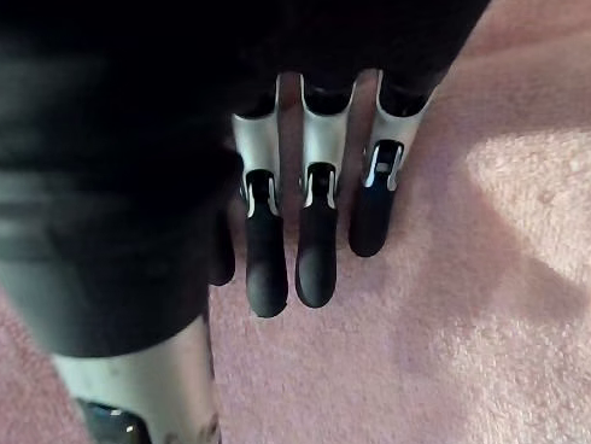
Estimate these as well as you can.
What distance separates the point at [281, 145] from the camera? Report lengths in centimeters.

14.8 cm

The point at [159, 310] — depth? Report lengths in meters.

0.063 m

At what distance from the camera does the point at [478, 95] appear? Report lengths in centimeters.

15.3 cm

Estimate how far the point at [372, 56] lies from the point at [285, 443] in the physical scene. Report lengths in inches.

5.3 in

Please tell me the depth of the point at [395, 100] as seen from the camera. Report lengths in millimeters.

123 mm

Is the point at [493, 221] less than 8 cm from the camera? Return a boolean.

false

